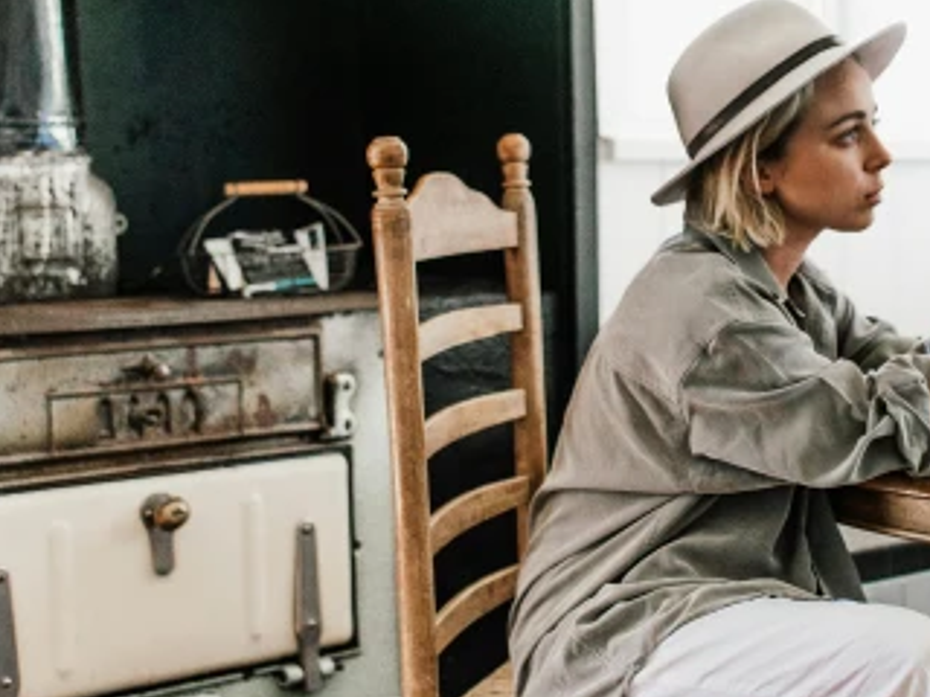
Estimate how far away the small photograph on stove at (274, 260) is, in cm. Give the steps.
Endpoints: (207, 268), (327, 256)
Physical size ~ 18.5 cm
Apparent size = sqrt((327 - 207)**2 + (268 - 256)**2) = 121 px
Focal length ~ 1810 px
Depth = focal length * physical size / apparent size = 1810 * 18.5 / 121 = 276.7 cm
